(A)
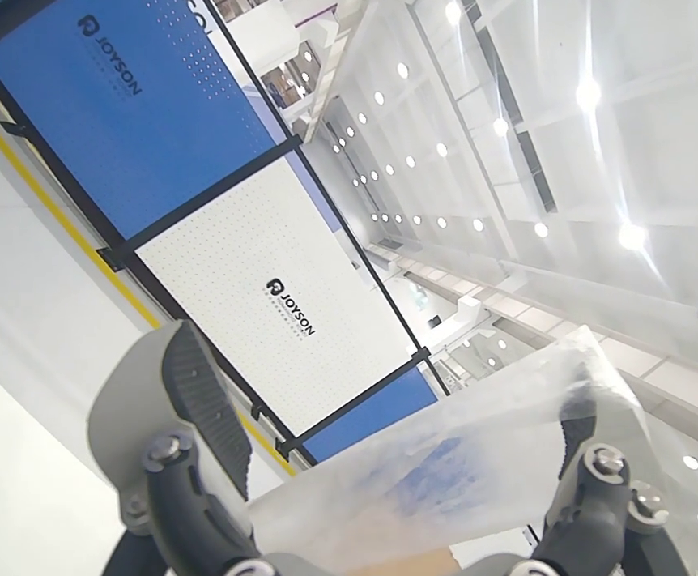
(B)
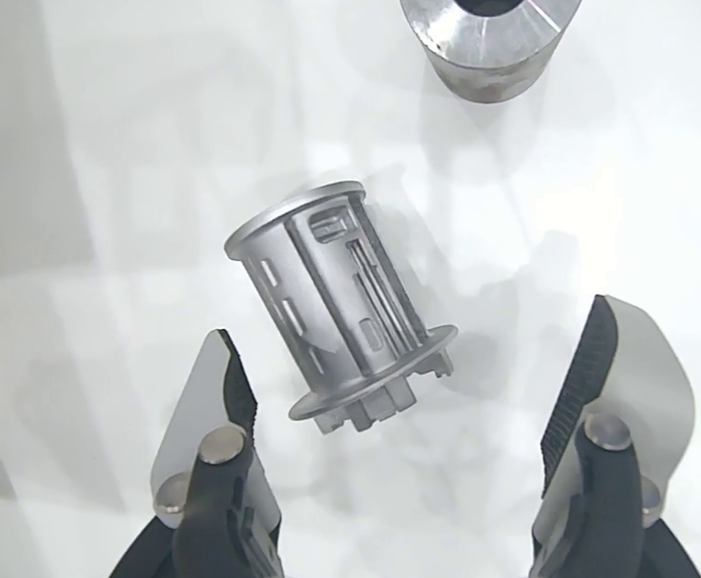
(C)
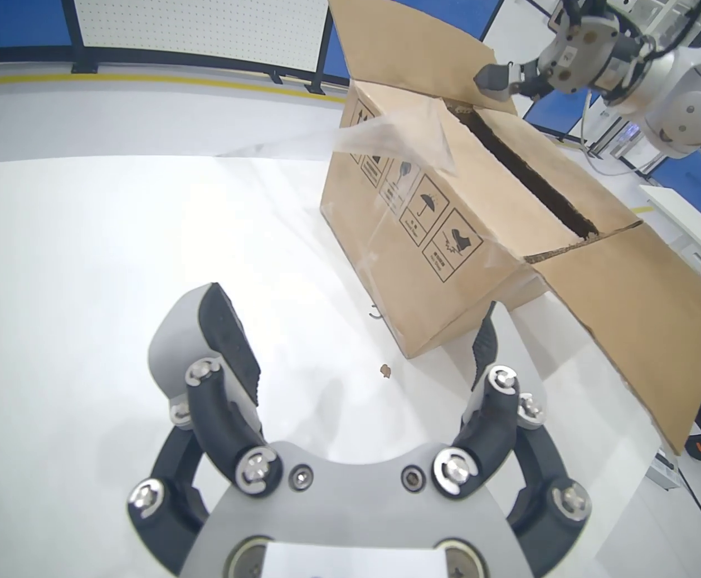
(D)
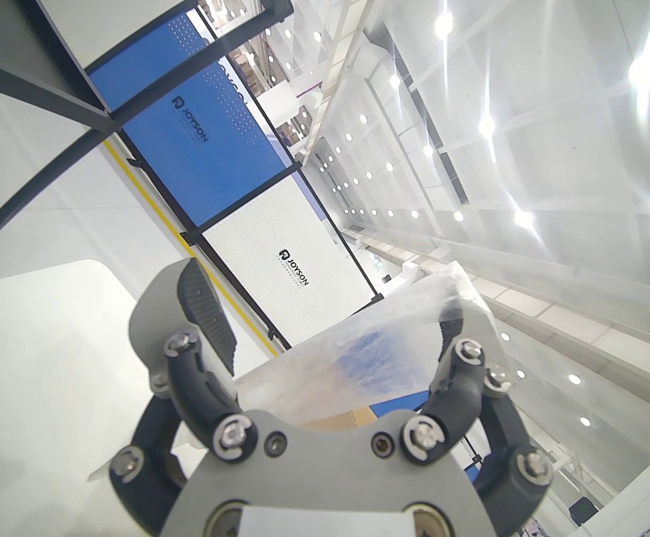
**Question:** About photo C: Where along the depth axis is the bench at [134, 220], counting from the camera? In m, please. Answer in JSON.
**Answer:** {"result_m": 0.28}

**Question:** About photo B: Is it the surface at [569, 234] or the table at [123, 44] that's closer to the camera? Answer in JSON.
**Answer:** {"result": "surface at [569, 234]"}

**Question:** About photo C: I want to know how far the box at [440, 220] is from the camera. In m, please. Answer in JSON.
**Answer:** {"result_m": 0.20}

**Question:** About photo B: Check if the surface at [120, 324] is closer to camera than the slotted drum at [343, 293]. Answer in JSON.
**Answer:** {"result": false}

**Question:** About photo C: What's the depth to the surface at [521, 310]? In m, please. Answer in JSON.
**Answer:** {"result_m": 0.38}

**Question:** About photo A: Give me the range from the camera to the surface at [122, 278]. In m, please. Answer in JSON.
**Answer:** {"result_m": 2.14}

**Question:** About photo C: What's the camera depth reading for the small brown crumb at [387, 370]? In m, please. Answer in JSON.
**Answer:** {"result_m": 0.27}

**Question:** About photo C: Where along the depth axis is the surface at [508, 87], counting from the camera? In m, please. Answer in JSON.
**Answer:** {"result_m": 0.28}

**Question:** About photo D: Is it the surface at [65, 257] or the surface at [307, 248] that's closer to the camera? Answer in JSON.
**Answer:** {"result": "surface at [65, 257]"}

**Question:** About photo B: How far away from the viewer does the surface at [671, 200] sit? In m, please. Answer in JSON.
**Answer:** {"result_m": 0.13}

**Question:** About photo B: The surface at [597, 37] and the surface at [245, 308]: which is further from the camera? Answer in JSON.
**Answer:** {"result": "surface at [245, 308]"}

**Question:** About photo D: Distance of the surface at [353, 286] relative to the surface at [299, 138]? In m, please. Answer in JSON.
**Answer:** {"result_m": 12.40}

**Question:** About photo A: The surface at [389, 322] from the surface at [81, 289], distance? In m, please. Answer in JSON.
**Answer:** {"result_m": 1.57}

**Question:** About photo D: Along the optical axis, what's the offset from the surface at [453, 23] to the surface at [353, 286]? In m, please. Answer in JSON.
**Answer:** {"result_m": -3.29}

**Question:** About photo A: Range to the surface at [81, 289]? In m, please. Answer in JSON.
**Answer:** {"result_m": 1.75}

